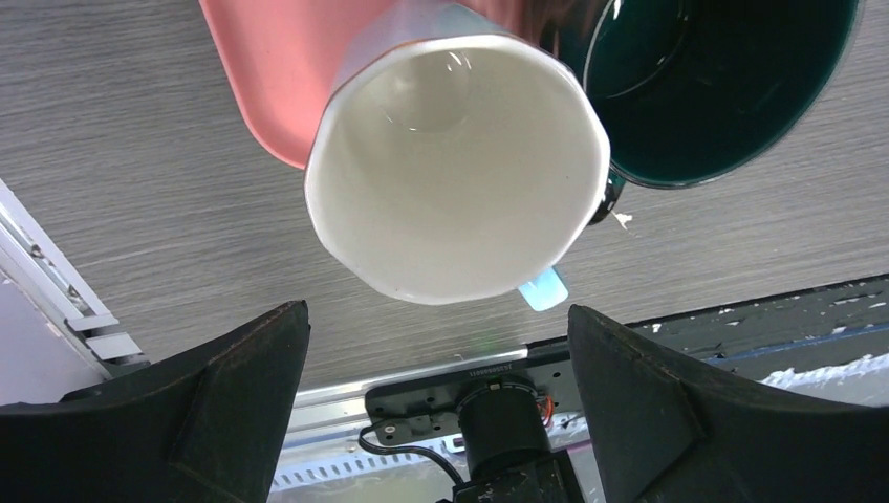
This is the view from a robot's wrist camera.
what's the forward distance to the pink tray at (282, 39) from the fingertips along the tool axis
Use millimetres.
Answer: 118 millimetres
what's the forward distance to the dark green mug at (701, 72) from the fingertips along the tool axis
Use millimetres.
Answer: 103 millimetres
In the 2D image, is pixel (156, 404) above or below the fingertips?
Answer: Below
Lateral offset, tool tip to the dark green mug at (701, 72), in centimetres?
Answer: Right: 11.4 centimetres
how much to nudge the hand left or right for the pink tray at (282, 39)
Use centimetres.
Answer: Left: 6.9 centimetres
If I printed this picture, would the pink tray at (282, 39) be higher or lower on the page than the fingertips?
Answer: Higher
